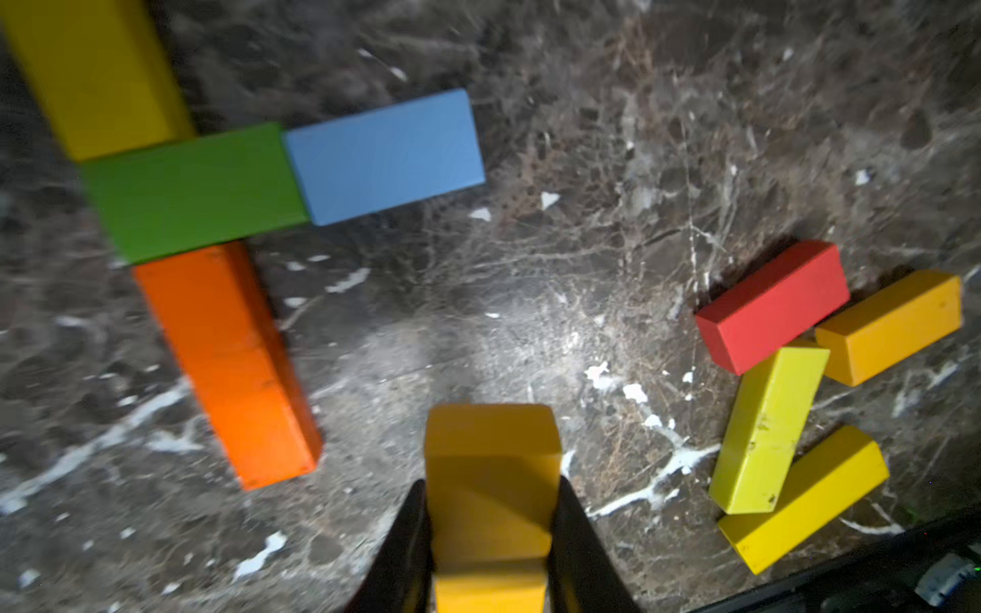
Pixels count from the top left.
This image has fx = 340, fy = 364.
true length of the green block seen at 182,196 (centimeters):
5.9
the orange block seen at 202,290 overall length (centimeters):
8.7
greater longest dimension the blue block seen at 383,158 vs the long yellow block seen at 778,386:
long yellow block
